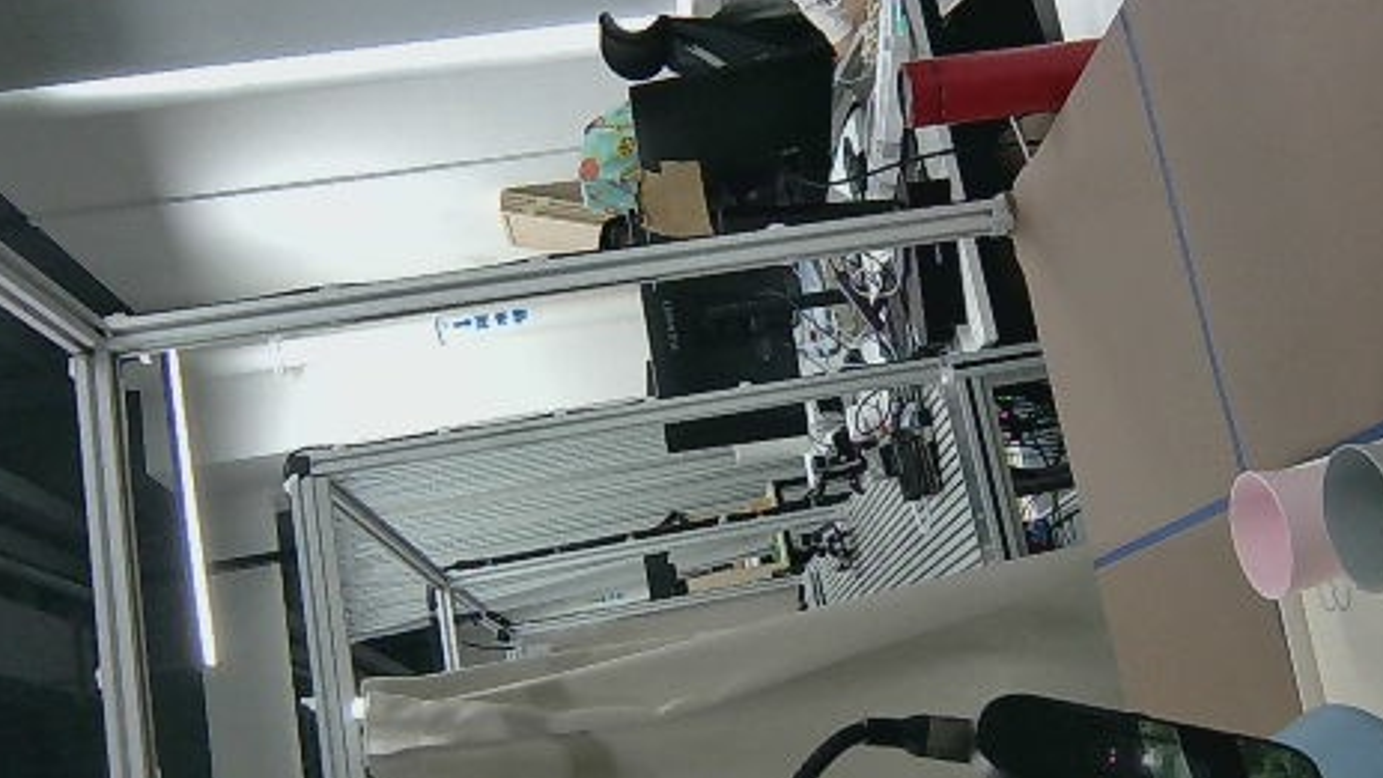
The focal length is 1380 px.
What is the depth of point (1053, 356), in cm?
142.1
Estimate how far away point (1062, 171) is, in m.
1.296
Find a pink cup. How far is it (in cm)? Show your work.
Location: (1286, 555)
Endpoints: (1274, 472), (1293, 590)
Apparent size = √((1293 - 1274)² + (590 - 472)²) = 120 px
Physical size ≈ 6.8 cm
Depth = focal length × physical size / apparent size = 1380 × 6.8 / 120 = 78.2 cm
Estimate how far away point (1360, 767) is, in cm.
47.8
